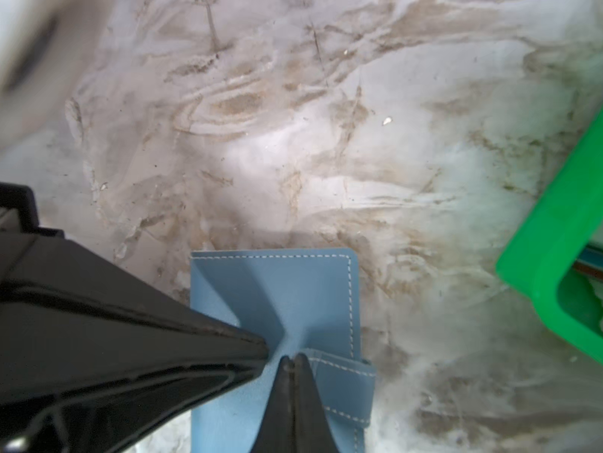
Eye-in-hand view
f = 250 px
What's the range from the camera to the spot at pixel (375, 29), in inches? 4.6 inches
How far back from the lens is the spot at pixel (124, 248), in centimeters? 13.9 centimeters
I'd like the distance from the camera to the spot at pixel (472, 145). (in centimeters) 11.0 centimeters
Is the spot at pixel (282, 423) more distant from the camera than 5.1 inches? no
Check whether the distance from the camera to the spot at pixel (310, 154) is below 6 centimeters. no
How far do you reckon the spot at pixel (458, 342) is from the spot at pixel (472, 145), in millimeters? 78 millimeters
